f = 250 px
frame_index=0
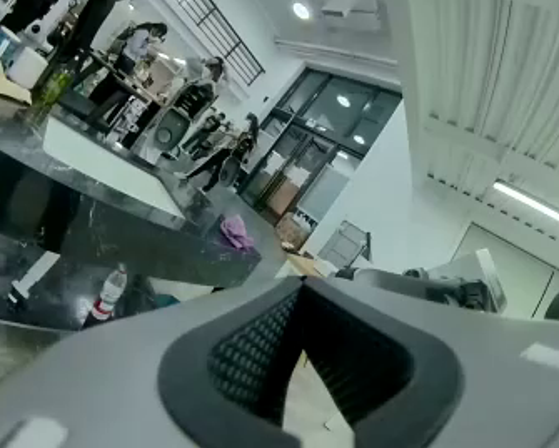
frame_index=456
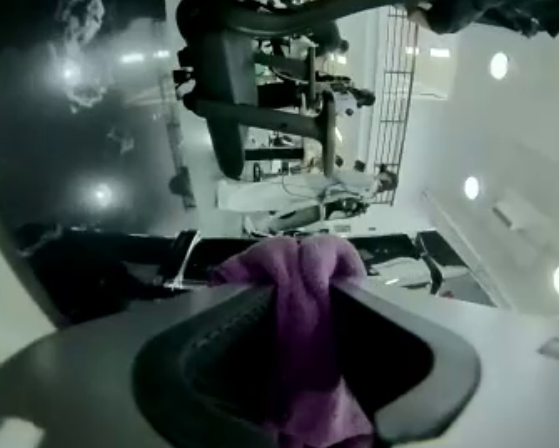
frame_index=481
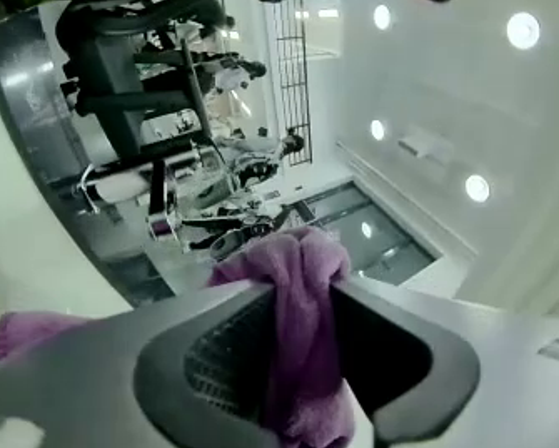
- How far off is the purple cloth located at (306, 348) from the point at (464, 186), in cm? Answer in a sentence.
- The point at (464, 186) and the purple cloth located at (306, 348) are 588 cm apart.
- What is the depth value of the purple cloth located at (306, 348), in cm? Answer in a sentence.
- The camera sees the purple cloth located at (306, 348) at a depth of 10 cm.
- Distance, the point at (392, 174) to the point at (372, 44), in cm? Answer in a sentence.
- The point at (372, 44) lies at a distance from the point at (392, 174) of about 337 cm.
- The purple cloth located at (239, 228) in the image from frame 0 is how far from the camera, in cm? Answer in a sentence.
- The distance between the camera and the purple cloth located at (239, 228) in the image from frame 0 comes out to 86 cm.
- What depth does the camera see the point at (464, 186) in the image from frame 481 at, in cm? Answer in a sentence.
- From the lens, the point at (464, 186) in the image from frame 481 is about 449 cm away.
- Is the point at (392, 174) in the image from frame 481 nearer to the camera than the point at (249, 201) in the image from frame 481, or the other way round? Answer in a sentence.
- When the point at (249, 201) in the image from frame 481 and the point at (392, 174) in the image from frame 481 are compared by distance to the camera, the closer is the point at (249, 201) in the image from frame 481.
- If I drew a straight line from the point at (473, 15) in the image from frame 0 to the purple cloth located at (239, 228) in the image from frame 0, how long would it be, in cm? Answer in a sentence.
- The purple cloth located at (239, 228) in the image from frame 0 lies at a distance from the point at (473, 15) in the image from frame 0 of about 205 cm.
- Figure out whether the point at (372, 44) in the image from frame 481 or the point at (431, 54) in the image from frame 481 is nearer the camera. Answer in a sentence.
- Of the point at (431, 54) in the image from frame 481 and the point at (372, 44) in the image from frame 481, nearest the camera position is the point at (431, 54) in the image from frame 481.
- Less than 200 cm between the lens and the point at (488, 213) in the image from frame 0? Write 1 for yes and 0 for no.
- 0
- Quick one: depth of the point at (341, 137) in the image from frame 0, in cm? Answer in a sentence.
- The point at (341, 137) in the image from frame 0 appears at a camera distance of 546 cm.
